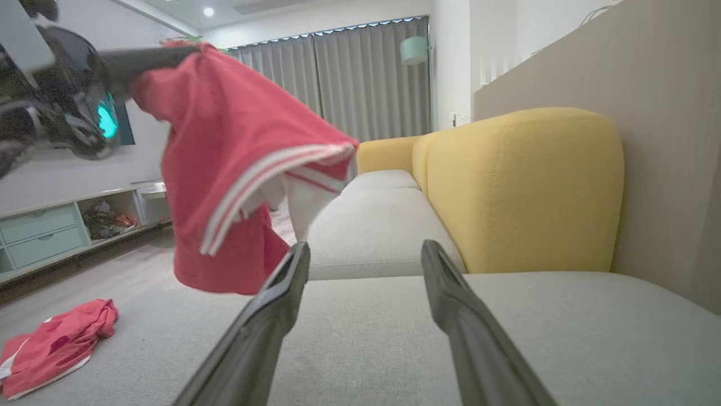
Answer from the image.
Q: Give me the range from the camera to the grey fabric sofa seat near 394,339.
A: approximately 36.2 centimeters
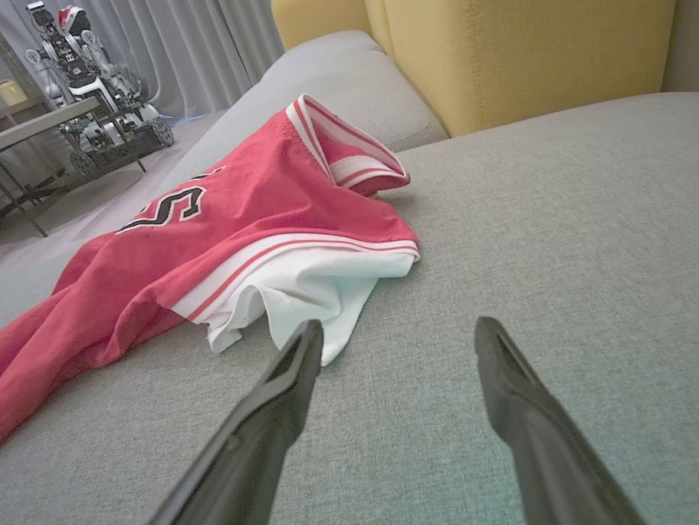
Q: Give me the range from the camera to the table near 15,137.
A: approximately 181.8 centimeters
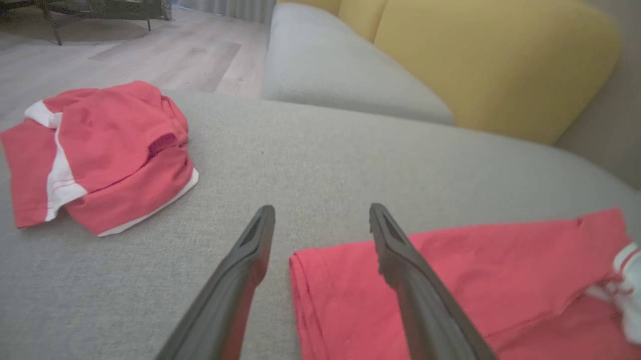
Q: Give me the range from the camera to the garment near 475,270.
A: approximately 20.5 centimeters
